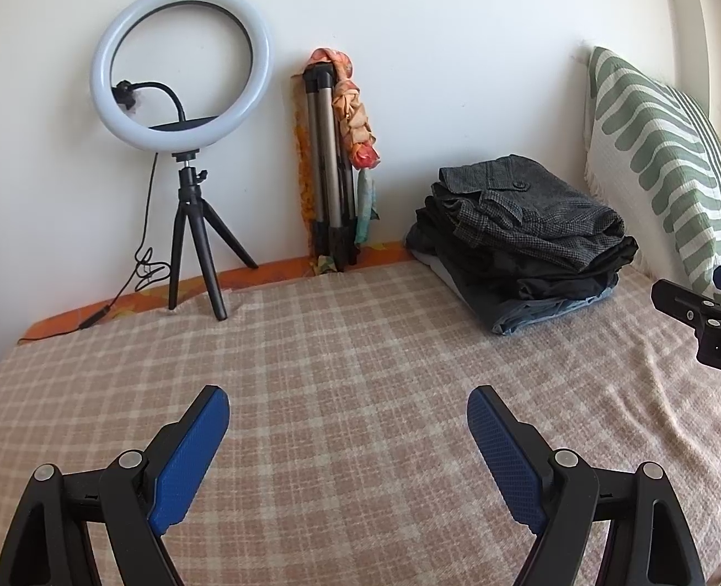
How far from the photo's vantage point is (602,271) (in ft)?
1.045

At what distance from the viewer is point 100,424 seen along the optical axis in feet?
0.855

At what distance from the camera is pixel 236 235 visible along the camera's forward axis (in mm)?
508

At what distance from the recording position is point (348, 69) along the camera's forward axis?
388mm

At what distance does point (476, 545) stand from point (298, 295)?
36.1 cm

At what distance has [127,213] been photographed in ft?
1.429

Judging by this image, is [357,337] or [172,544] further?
[357,337]

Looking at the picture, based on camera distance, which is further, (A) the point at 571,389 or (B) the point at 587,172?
(B) the point at 587,172

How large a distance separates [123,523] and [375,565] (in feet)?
0.635

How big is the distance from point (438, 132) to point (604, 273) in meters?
0.338

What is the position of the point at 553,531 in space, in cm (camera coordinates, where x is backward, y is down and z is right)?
(-4.5, 4.6, 3.8)

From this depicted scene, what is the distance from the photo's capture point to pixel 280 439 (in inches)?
10.31

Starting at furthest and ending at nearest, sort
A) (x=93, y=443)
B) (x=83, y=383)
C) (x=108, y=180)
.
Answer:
(x=108, y=180) > (x=83, y=383) > (x=93, y=443)

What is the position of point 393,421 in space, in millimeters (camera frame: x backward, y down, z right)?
(-275, 110, 28)

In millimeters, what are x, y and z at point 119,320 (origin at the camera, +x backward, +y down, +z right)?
(-421, 42, -366)

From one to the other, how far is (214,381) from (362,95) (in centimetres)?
43.3

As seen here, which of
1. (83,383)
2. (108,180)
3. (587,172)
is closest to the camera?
(83,383)

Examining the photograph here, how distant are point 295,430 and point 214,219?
1.034 ft

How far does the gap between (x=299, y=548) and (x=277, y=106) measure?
50.8 centimetres

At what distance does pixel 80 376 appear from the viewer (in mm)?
321

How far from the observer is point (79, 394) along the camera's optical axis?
29.5 centimetres

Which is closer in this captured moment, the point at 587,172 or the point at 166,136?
the point at 166,136

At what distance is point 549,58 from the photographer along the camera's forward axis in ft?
1.502
